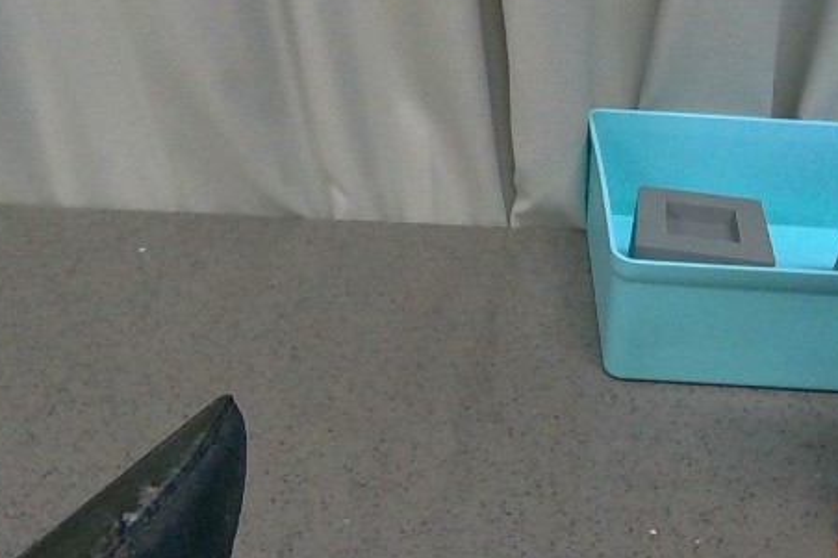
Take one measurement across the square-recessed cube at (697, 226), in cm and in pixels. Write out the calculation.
Actual size ≈ 9.2 cm
Edge pixels: (634, 222), (767, 232)
Apparent size = √((767 - 634)² + (232 - 222)²) = 133 px
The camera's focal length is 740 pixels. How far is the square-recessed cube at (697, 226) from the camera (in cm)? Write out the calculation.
Depth = focal length · actual size / apparent size = 740 · 9.2 / 133 = 51.2 cm
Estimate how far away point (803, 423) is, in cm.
47.6
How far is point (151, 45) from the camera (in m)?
0.597
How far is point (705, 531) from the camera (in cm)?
40.5
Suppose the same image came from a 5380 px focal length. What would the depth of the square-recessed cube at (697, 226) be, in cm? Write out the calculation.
Depth = focal length · actual size / apparent size = 5380 · 9.2 / 133 = 372.2 cm
